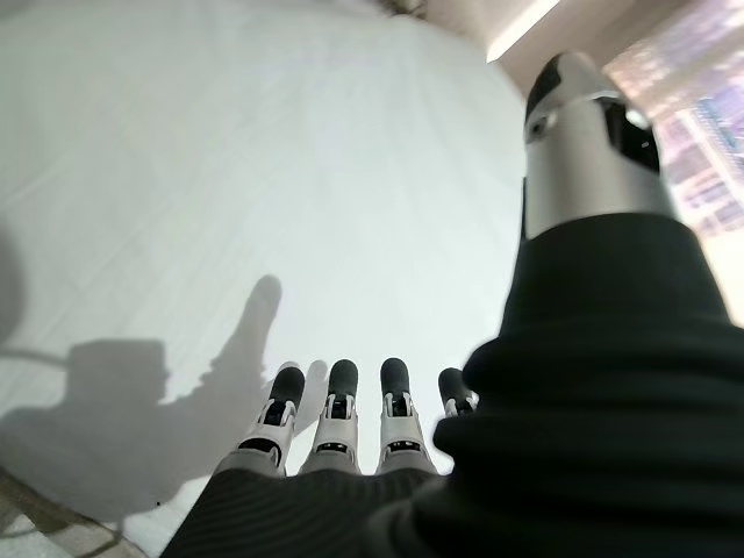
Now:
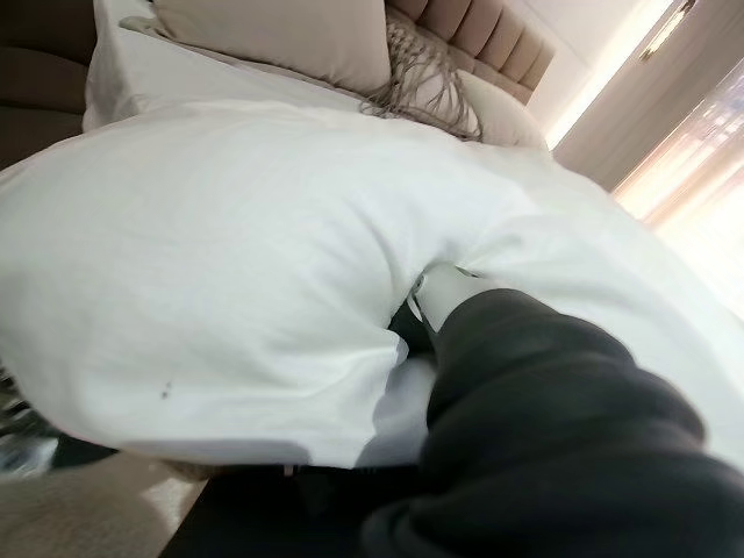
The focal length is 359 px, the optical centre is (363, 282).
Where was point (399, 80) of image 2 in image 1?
out of view
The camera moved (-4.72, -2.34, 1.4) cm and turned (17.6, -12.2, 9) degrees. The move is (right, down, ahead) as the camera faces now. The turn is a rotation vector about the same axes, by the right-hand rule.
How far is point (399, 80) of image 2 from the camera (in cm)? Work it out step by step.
Match in image 1: out of view, so can't triangulate
Estimated depth ~ 99.7 cm
